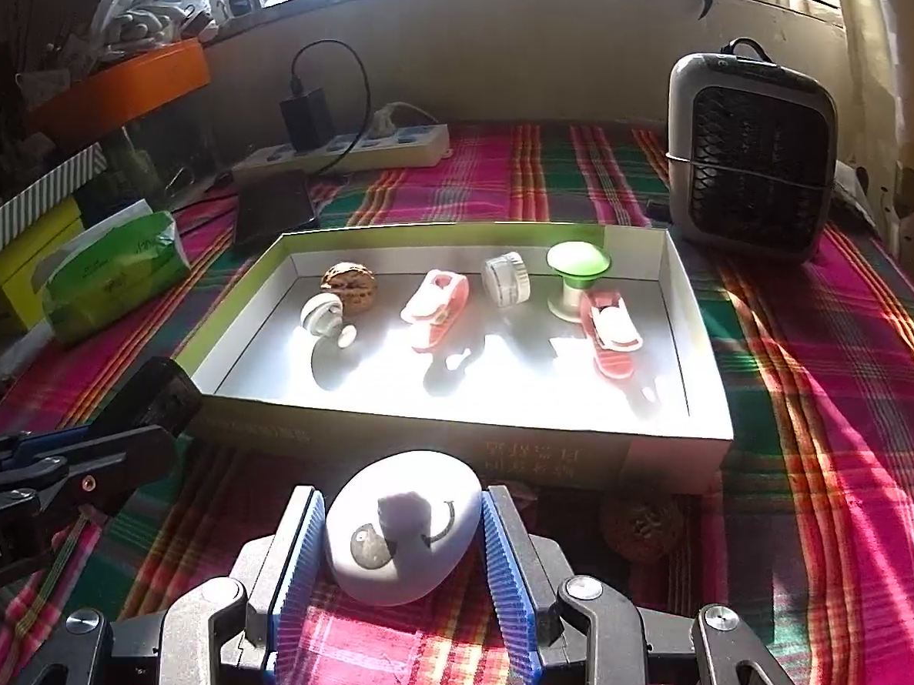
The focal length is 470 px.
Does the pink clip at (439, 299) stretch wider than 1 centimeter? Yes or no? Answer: Yes
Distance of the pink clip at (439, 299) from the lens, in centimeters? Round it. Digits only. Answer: 23
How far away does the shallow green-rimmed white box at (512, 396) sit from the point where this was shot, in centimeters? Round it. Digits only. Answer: 21
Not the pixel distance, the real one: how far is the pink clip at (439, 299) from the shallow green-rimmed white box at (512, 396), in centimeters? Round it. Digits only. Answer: 6
